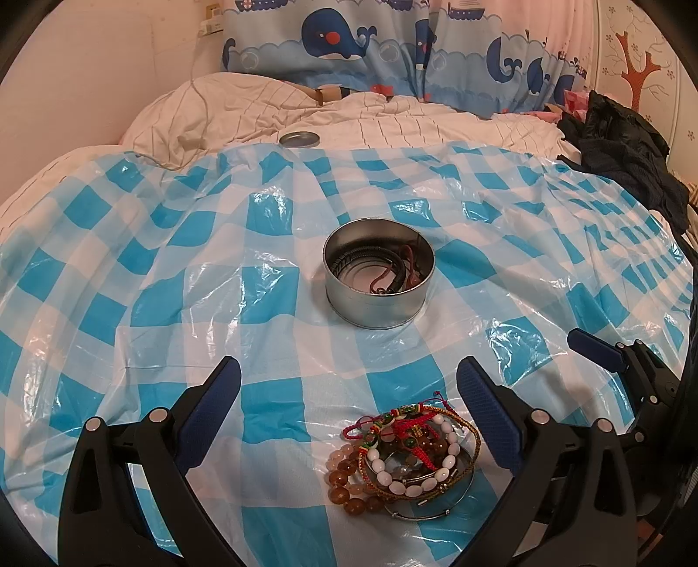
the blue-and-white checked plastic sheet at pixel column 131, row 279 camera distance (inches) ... 9.9
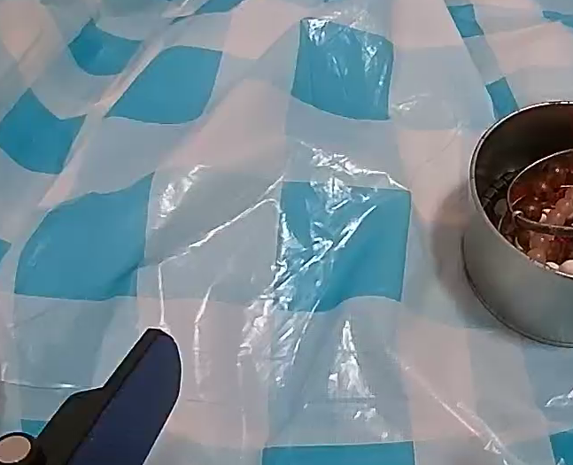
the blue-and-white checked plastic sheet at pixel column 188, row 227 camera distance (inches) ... 8.6
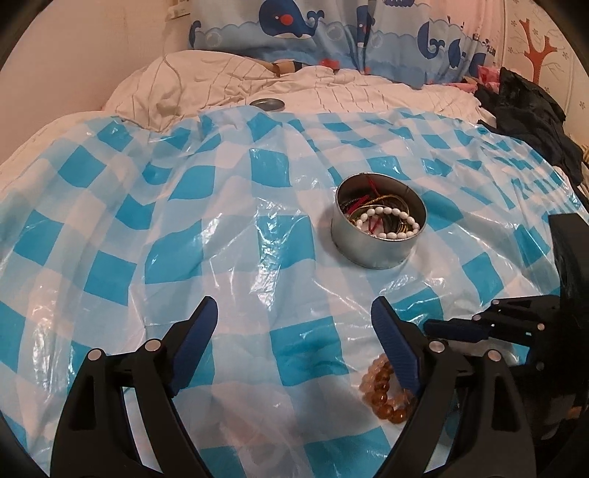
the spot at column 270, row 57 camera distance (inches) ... 29.2
